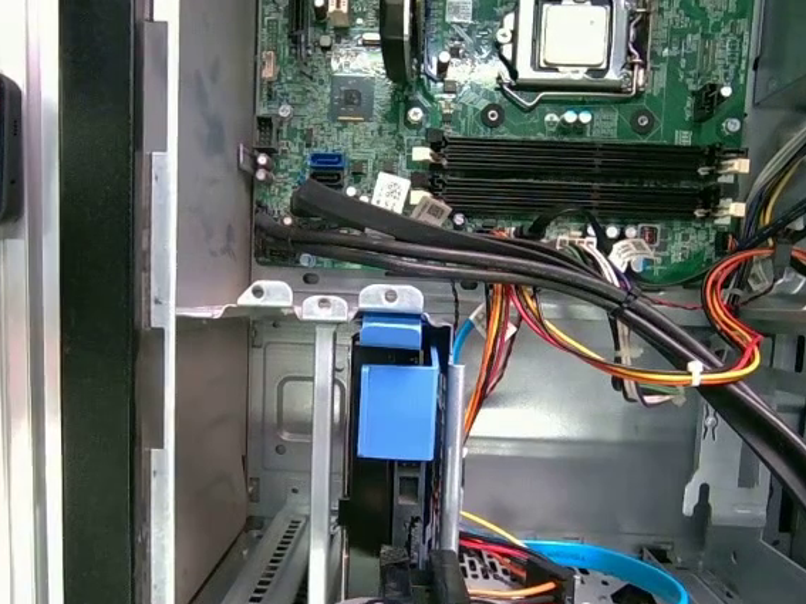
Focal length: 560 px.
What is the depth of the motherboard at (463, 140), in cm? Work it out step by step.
Real size ~ 24.6 cm
Endpoints: (255, 140), (741, 140)
Apparent size = 741 - 255 = 486 px
Distance from the camera = focal length * real size / apparent size = 560 * 24.6 / 486 = 28.3 cm
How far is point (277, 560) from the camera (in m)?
0.253
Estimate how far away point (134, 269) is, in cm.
14.0
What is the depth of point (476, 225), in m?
0.285
